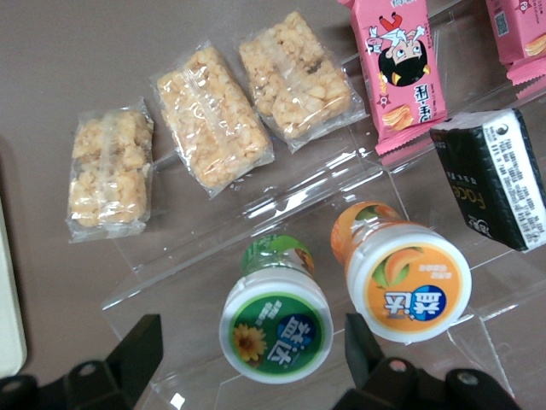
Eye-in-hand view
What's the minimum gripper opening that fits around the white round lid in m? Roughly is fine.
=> 0.05 metres, roughly.
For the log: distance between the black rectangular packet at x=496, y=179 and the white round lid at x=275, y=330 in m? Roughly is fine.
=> Straight line: 0.13 metres.
